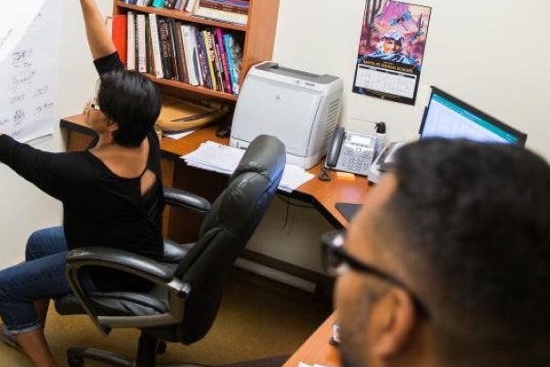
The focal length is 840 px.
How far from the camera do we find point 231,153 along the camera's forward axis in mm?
3453

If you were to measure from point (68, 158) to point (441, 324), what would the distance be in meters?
1.81

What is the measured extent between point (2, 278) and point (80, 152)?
610mm

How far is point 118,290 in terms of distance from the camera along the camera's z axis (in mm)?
2650

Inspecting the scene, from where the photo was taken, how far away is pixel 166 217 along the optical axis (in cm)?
369

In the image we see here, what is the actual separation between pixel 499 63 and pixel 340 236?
239cm

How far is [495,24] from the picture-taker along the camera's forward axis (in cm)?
341

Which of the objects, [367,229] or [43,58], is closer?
[367,229]

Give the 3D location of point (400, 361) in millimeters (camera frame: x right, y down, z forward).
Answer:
(134, 192, 937)

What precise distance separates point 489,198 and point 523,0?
268cm

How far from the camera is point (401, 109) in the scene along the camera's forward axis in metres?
3.64

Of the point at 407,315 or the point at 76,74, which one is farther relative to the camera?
the point at 76,74

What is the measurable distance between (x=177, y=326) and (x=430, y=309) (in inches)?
71.8

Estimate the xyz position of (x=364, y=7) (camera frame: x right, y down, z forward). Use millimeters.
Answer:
(370, -735, 3580)

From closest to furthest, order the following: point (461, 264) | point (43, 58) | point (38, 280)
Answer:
point (461, 264)
point (38, 280)
point (43, 58)

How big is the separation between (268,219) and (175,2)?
3.64 ft

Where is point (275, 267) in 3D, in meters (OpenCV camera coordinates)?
(0.00, 0.40, 4.08)

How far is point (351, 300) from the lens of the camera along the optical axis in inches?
38.7

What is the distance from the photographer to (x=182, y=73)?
3755 millimetres

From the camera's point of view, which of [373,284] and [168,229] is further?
[168,229]

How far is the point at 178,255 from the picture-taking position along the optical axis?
2.91 meters

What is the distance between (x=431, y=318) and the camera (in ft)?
2.94

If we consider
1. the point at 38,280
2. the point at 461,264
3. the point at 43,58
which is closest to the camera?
the point at 461,264
